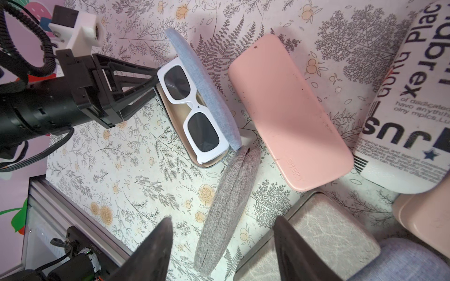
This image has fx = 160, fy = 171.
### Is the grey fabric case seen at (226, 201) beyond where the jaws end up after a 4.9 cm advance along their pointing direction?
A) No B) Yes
B

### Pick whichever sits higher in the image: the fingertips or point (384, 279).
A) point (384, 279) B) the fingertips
B

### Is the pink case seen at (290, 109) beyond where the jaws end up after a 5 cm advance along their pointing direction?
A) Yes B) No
A

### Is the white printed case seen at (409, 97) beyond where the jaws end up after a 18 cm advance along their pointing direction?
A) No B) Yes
A

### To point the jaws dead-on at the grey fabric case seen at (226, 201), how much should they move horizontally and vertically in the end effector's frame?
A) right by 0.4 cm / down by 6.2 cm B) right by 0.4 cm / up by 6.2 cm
A

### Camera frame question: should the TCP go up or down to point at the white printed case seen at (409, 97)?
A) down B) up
B

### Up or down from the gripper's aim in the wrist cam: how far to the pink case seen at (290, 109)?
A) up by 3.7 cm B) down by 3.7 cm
A

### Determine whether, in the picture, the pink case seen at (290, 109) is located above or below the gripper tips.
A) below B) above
B

